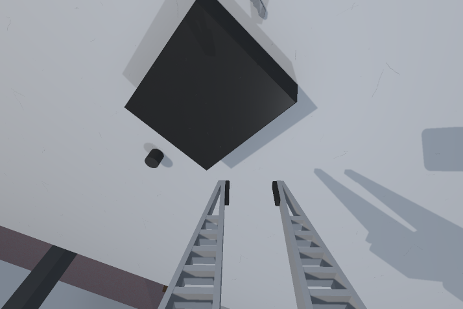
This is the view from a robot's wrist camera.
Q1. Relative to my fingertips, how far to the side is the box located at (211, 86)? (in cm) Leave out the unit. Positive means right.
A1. -2.5

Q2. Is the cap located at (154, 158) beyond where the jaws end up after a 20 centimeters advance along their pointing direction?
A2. Nope

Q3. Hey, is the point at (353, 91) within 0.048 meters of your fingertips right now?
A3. Nope

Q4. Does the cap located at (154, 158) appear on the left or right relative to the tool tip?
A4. left

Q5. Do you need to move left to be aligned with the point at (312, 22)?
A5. Nope

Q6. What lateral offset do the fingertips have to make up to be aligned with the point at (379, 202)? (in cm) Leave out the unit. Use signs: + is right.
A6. 13.7

